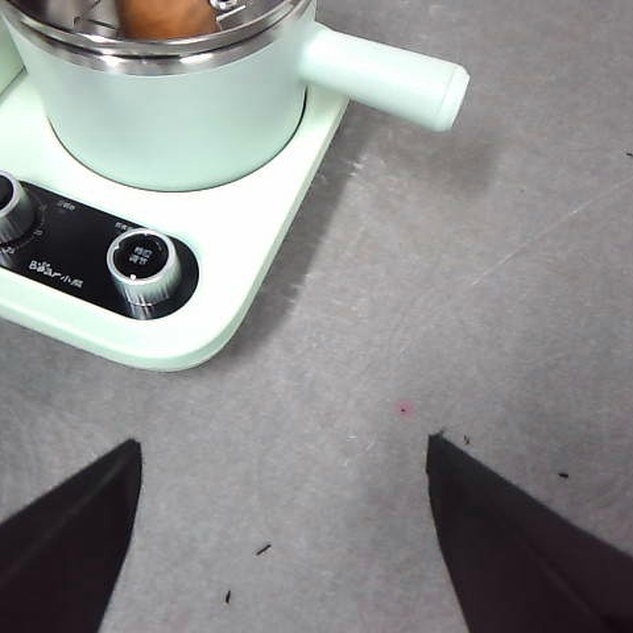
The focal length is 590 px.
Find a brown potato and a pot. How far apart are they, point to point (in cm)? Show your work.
Brown potato: at (154, 23), depth ≈ 29.7 cm
Pot: at (189, 112), depth ≈ 27.7 cm
Offset in the image plane ≈ 5.5 cm
Depth offset = 29.7 - 27.7 = 2.0 cm
Distance = √(offset in the image plane² + depth offset²) = √(5.5² + 2.0²) = 5.9 cm
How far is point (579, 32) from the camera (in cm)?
47.9
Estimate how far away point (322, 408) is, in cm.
33.1
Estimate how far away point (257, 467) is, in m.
0.315
